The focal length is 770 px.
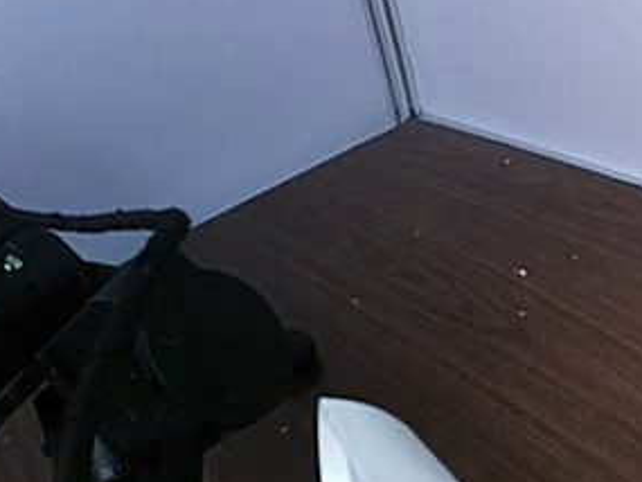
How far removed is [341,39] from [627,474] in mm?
685

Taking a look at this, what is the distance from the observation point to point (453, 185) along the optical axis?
0.784m

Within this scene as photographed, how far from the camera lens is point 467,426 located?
0.485 m

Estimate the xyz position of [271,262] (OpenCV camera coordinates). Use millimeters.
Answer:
(-48, 21, 740)

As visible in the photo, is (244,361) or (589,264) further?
(589,264)

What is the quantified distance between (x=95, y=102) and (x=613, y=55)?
1.780 ft

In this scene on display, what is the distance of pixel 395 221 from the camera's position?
74.7 cm

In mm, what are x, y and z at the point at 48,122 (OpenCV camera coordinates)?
(-292, -130, 783)

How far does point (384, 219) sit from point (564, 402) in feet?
1.049

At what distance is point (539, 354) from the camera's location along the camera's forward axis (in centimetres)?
52.7

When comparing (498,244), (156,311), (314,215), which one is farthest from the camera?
(314,215)

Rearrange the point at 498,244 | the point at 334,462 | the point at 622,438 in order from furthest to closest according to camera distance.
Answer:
1. the point at 498,244
2. the point at 622,438
3. the point at 334,462

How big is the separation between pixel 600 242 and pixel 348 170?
336mm

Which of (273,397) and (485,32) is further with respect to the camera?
(485,32)

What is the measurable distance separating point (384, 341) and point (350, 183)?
299 mm

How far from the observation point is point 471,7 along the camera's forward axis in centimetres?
82.9

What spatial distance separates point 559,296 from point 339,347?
0.178 m

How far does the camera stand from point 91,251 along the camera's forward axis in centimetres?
83.2

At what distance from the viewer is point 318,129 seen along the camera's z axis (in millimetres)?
975

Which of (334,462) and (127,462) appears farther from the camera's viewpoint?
(127,462)

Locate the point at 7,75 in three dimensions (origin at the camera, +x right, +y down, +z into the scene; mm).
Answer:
(-326, -178, 745)

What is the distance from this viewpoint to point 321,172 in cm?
90.2

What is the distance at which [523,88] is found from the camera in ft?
2.672
